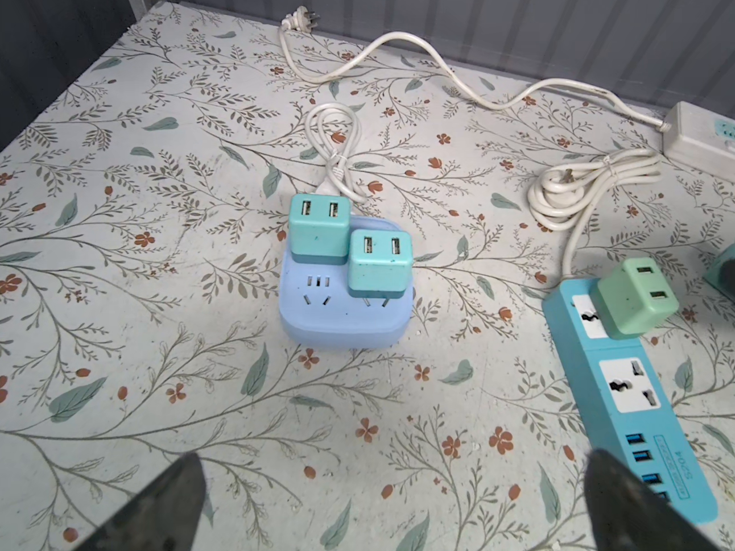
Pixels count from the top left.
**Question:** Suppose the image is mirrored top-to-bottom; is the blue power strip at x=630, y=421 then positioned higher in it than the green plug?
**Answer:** yes

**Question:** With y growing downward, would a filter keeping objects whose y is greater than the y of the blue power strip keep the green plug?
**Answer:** no

